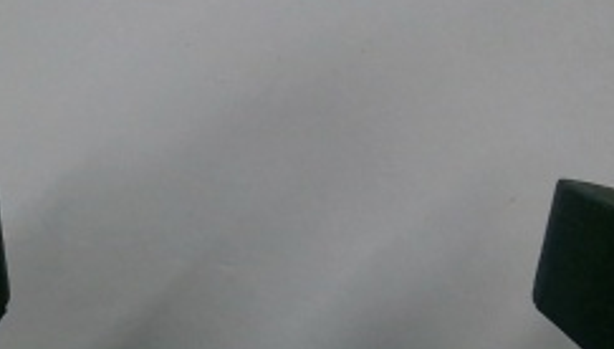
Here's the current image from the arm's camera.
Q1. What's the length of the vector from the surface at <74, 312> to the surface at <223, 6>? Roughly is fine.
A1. About 92 millimetres apart.

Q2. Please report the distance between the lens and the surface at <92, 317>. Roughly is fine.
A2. About 118 millimetres from the camera.

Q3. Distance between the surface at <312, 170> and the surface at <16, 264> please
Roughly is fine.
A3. ~75 millimetres

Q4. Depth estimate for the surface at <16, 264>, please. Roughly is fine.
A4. Somewhere near 121 millimetres.

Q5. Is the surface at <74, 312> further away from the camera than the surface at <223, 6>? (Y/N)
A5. N

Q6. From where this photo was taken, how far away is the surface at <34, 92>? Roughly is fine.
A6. Its depth is about 140 millimetres.

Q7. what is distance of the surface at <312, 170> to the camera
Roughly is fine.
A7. Looks like 137 millimetres.

